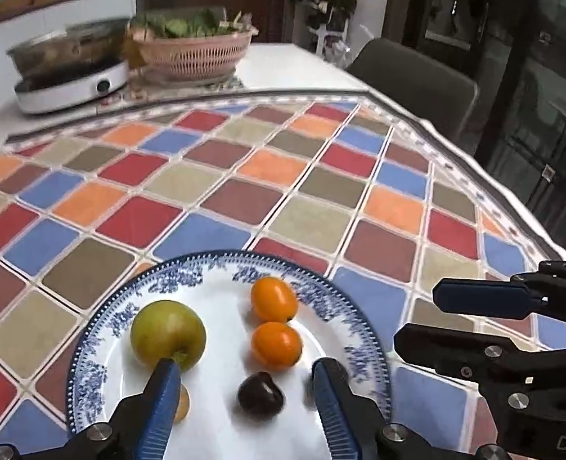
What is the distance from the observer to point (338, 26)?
72.32 inches

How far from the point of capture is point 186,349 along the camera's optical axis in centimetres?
19.3

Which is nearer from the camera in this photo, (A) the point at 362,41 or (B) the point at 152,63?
(B) the point at 152,63

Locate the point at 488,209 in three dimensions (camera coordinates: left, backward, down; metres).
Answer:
(-0.287, -0.424, -0.038)

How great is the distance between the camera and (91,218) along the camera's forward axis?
1.048 feet

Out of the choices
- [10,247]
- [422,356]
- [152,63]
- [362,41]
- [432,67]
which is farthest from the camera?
[362,41]

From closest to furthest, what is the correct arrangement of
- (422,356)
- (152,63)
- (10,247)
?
(422,356) → (10,247) → (152,63)

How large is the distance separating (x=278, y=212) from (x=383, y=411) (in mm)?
217

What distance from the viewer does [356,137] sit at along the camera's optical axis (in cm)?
51.5

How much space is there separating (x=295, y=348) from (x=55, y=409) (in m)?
0.172

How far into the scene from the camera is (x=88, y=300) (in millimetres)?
245

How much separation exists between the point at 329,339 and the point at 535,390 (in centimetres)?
16.8

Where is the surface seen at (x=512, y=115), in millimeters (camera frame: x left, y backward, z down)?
(-960, -1157, -508)

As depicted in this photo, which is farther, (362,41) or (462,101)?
(362,41)

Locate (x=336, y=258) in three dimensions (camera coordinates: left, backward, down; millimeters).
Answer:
(-49, -311, 25)

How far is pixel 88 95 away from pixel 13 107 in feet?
0.883

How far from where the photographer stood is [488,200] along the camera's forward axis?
443 mm

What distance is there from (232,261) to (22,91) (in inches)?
23.19

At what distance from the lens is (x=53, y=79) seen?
0.505 m

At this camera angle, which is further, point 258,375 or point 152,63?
point 152,63

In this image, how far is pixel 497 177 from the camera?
52.22 inches

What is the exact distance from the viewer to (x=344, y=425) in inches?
3.23

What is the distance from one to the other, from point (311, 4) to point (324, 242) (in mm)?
1991
